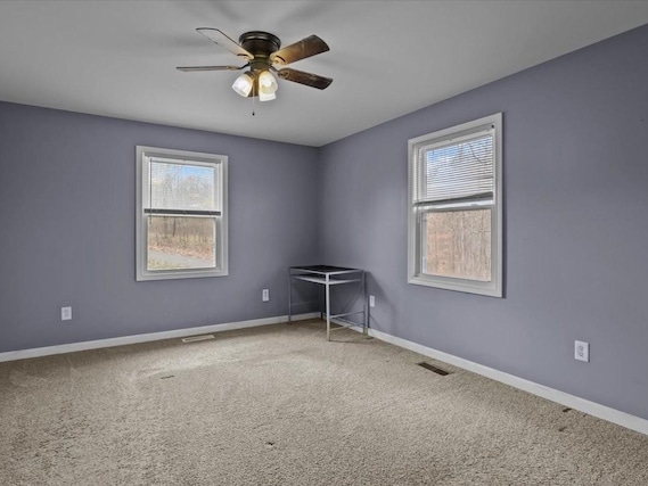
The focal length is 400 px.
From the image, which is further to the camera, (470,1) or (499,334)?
(499,334)

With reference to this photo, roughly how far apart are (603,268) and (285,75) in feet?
7.69

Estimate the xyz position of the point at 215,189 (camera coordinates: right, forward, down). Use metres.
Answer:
(-1.28, 4.68, -0.63)

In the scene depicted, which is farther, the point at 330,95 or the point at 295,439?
the point at 330,95

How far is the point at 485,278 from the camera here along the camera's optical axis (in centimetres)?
332

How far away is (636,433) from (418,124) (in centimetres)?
287

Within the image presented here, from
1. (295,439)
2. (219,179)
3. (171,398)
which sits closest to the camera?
(295,439)

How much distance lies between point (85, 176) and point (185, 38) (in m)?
2.15

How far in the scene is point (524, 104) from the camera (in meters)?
2.96

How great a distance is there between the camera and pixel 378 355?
12.3ft

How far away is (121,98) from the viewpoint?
3466 millimetres

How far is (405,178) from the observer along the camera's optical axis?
158 inches

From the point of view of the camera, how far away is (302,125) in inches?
173

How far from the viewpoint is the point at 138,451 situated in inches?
82.6

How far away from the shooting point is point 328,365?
3.47 metres

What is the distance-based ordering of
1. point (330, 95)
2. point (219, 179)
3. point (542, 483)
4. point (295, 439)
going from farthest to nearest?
1. point (219, 179)
2. point (330, 95)
3. point (295, 439)
4. point (542, 483)

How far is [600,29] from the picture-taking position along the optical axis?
237 centimetres

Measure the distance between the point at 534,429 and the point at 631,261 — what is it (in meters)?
1.15

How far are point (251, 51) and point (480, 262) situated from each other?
2.40 m

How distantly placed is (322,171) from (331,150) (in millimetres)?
316

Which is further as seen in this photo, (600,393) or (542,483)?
(600,393)

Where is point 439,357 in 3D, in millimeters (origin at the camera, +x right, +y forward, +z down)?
(1044, 3633, 1046)

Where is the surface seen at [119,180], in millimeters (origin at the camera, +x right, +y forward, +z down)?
(-2109, 4052, -644)
